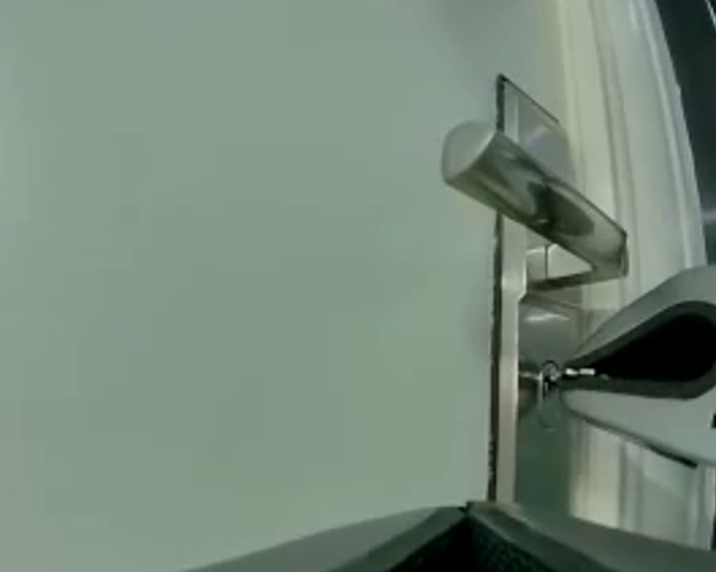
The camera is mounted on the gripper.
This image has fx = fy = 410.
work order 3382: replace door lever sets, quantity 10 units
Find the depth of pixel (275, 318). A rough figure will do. Depth: 15 centimetres.
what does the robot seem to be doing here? it looks like it's working a key in the lock of a door.
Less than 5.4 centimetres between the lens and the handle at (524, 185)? nope
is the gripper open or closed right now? it looks closed, with its tips pinched together.
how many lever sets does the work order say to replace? the work order says 10 units.
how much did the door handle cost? i can't tell the price of the handle from a photo.
